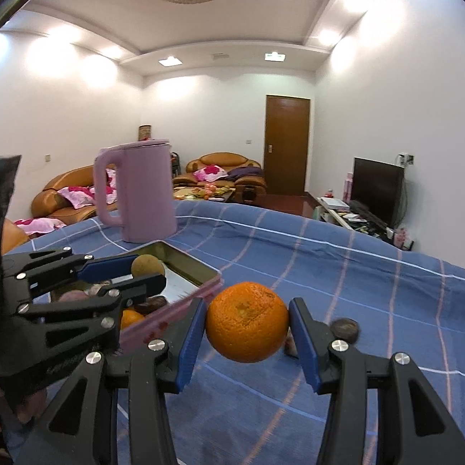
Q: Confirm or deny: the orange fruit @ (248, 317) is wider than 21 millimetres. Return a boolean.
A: true
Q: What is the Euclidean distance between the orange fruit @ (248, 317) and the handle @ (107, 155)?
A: About 404 millimetres apart.
